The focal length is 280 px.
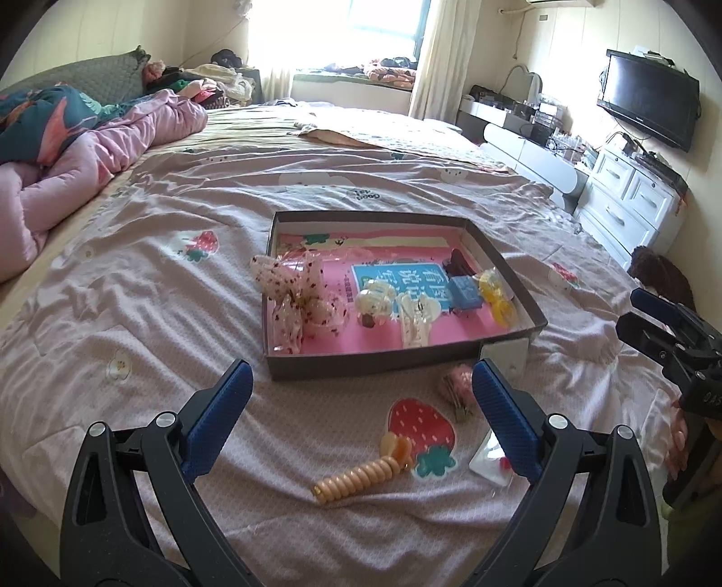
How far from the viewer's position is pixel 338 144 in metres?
0.784

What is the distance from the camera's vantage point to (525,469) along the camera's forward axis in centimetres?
5.7

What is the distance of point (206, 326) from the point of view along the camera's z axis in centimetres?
24.3

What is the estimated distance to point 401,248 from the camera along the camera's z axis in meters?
0.390

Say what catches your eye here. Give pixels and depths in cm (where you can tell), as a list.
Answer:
- bed (135,317): 22.7 cm
- coiled hair tie (357,476)
- tray (396,360): 23.0 cm
- spotted bow (298,298): 25.8 cm

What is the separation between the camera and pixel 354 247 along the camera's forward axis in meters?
0.375

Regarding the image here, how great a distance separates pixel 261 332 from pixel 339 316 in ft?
0.254

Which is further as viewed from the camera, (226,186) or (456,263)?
(226,186)

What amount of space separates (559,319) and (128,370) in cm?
51.3

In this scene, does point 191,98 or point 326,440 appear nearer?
point 326,440

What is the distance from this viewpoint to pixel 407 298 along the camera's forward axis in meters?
0.267

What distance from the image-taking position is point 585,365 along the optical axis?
0.261m

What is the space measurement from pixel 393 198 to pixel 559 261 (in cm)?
34.8

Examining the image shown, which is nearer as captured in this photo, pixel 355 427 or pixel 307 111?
pixel 355 427

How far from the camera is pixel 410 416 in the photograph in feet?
0.697

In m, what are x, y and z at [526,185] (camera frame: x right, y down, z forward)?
(0.521, -0.322, 0.718)

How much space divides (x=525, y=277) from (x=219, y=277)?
0.425m

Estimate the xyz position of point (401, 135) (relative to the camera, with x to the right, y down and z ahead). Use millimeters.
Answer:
(168, -626, 1011)
